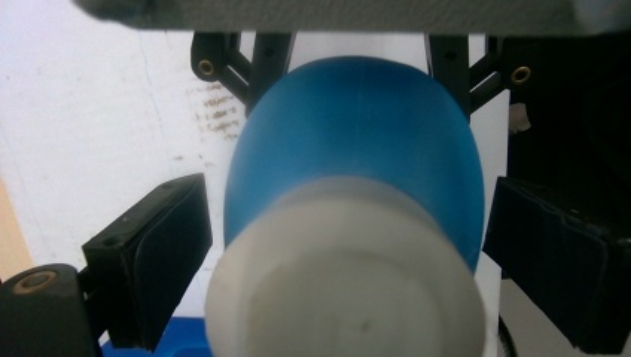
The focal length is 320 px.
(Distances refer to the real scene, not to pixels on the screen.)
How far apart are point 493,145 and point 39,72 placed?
1.371 feet

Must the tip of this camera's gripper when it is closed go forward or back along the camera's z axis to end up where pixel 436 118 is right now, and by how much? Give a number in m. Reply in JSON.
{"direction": "back", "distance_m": 0.040}

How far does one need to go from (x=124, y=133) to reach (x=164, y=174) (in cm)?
5.5

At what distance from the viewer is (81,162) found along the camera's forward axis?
327mm

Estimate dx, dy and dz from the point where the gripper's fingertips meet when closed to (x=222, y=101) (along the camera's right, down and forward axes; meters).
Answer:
(-0.092, -0.076, 0.172)

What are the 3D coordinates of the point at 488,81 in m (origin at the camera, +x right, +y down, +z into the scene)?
(0.047, -0.027, 0.087)

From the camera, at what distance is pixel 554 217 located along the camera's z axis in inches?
2.85

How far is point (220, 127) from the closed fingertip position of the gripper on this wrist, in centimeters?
21.0

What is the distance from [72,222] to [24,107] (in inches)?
4.90

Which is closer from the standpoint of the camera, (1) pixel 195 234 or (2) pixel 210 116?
(1) pixel 195 234

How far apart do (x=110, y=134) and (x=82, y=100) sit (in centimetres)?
4.1

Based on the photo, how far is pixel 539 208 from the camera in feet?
0.25

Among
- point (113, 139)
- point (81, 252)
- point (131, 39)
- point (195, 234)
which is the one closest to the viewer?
point (195, 234)

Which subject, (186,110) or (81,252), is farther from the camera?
(81,252)

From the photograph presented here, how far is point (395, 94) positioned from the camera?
0.238ft

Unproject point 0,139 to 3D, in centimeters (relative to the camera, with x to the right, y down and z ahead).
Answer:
(-32.7, -4.1, 33.3)

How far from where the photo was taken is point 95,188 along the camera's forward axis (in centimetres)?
33.2

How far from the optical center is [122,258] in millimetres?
61

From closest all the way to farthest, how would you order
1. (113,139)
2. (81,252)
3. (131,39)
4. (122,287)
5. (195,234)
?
(122,287), (195,234), (131,39), (113,139), (81,252)

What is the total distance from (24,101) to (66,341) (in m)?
0.38

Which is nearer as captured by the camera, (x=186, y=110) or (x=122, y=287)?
(x=122, y=287)

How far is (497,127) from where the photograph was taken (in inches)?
10.14

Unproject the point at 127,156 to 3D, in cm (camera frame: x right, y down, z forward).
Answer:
(-18.6, -2.2, 31.6)

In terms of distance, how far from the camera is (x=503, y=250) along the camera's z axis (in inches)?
3.51

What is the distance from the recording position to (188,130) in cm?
29.8

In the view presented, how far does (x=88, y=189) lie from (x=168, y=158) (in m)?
0.10

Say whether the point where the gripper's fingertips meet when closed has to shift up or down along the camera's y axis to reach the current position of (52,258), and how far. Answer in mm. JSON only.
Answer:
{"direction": "down", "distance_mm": 83}
